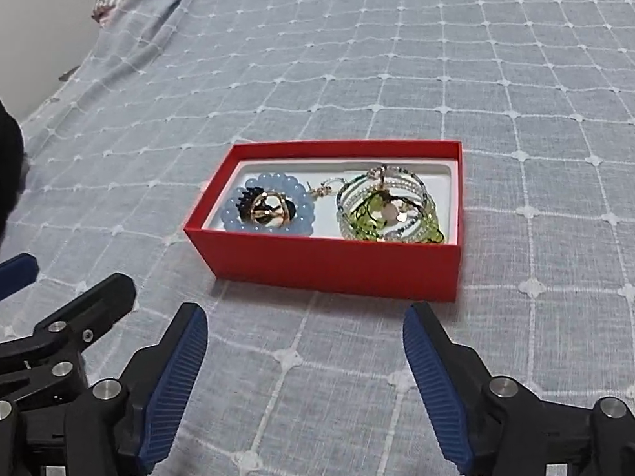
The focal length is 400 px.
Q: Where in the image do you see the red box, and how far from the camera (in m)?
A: x=340, y=267, 0.241 m
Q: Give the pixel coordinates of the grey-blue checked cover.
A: x=579, y=108
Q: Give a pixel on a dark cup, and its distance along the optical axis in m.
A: not visible
